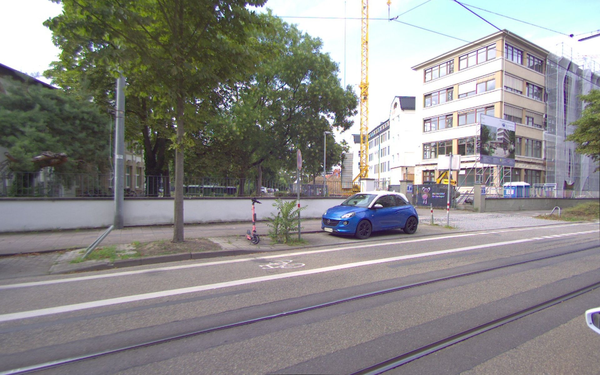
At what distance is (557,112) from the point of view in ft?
146

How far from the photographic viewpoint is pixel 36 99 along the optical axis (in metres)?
13.1

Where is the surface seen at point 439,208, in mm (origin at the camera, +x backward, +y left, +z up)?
(-22080, -9852, -1313)

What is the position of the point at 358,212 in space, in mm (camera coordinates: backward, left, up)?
(-9826, -1798, -688)

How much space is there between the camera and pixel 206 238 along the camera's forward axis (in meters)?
8.24

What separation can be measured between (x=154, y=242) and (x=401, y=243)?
642 centimetres

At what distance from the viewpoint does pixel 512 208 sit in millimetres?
23309

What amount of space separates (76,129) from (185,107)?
10098 millimetres

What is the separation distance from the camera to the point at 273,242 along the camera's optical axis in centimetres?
864

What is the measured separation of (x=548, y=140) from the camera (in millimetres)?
44727

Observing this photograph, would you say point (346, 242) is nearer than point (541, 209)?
Yes

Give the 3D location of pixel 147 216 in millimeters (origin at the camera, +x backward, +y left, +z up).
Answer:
(-10901, 5490, -899)

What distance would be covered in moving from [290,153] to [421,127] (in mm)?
31052

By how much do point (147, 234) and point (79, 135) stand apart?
8882mm

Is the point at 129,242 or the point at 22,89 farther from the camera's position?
the point at 22,89

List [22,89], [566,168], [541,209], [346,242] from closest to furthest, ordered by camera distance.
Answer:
[346,242], [22,89], [541,209], [566,168]

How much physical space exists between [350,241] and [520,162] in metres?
44.8

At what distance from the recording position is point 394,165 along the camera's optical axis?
65629mm

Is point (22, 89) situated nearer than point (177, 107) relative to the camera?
No

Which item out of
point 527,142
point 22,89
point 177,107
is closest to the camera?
point 177,107

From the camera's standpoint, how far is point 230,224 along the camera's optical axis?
11.3m

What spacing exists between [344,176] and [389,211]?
115 ft

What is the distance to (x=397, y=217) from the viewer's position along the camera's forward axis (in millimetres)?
10707
